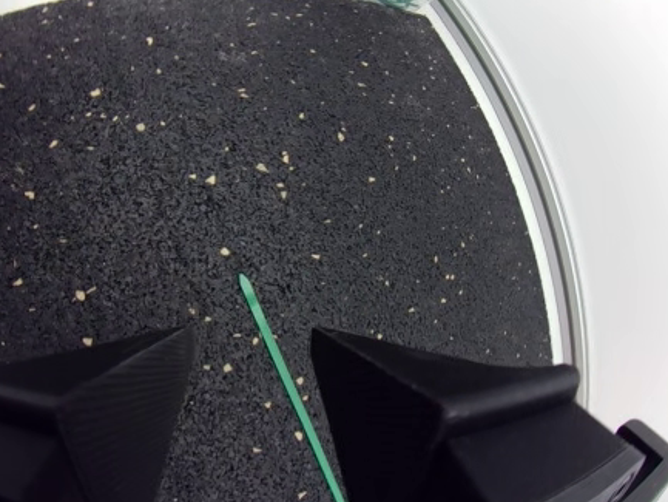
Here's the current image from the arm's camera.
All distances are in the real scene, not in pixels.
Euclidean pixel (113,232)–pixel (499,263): 32.9 centimetres.
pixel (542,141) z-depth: 43.9 centimetres.
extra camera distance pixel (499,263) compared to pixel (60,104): 19.3 centimetres.
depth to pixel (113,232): 14.3 centimetres.
